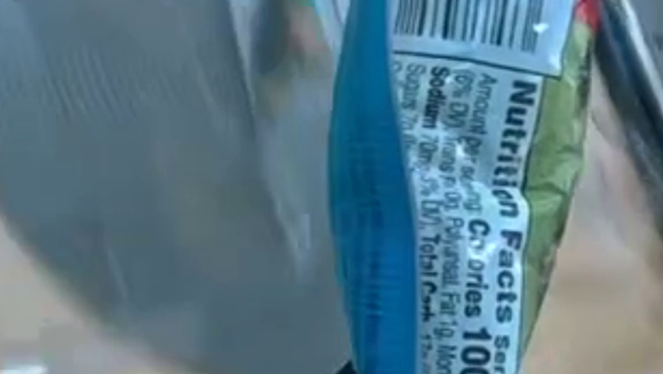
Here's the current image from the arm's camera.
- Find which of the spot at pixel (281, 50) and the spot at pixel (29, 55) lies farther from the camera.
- The spot at pixel (281, 50).
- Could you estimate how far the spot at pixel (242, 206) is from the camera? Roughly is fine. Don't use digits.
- Thirty-five centimetres.
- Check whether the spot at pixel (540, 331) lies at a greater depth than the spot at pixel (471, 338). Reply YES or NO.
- YES.
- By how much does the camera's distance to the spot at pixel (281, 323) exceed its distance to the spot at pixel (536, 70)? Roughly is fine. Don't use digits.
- Twenty-five centimetres.
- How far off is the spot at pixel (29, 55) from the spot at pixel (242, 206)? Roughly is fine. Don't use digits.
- Eleven centimetres.
